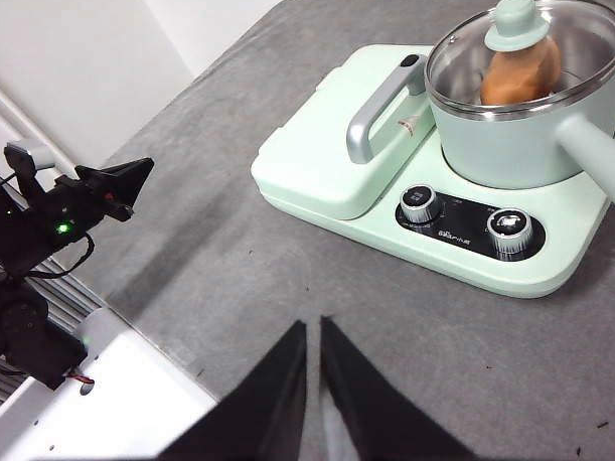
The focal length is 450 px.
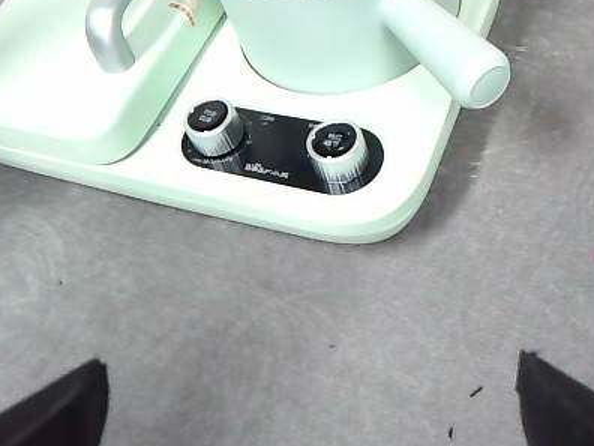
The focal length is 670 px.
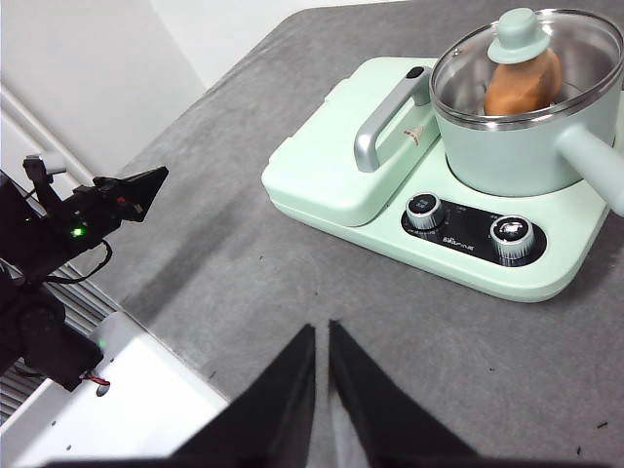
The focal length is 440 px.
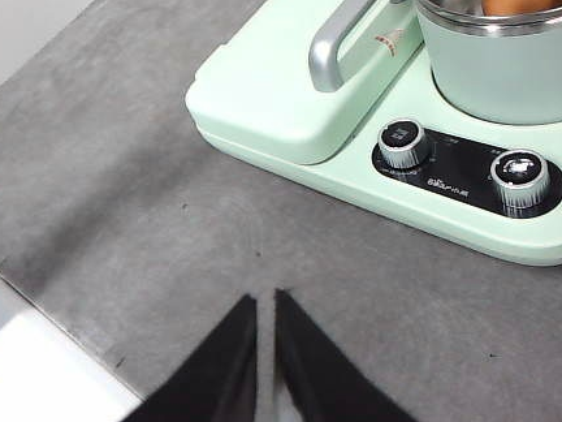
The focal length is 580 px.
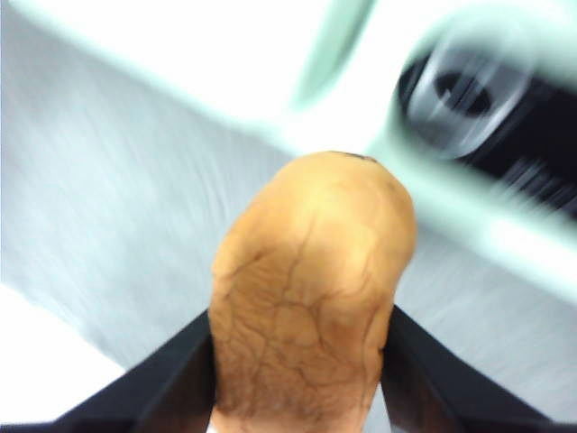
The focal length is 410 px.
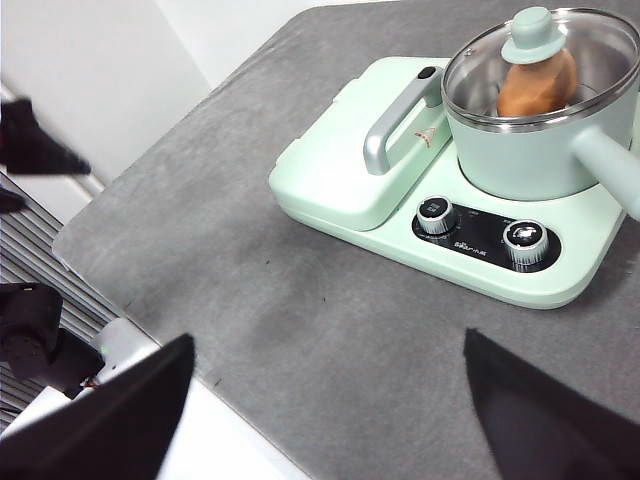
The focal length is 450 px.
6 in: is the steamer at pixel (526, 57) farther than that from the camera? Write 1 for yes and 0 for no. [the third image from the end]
1
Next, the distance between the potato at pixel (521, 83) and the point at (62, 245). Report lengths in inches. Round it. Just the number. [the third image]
19
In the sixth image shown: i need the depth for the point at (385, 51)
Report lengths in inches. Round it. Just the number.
31
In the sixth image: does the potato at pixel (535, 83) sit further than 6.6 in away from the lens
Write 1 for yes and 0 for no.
1
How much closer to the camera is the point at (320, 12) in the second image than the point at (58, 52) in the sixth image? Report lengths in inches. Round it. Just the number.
36
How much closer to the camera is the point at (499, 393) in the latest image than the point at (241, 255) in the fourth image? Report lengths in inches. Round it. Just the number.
16
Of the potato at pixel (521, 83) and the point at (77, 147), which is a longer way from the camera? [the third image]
point at (77, 147)
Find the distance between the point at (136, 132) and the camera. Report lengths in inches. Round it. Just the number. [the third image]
60
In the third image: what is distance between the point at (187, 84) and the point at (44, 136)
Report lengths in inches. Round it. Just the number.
20
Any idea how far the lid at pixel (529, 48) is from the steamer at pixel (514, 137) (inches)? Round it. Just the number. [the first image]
3
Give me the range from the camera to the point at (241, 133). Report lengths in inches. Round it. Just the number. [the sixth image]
32
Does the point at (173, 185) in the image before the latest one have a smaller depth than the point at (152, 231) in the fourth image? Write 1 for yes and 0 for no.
1
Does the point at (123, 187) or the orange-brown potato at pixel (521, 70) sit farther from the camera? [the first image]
point at (123, 187)
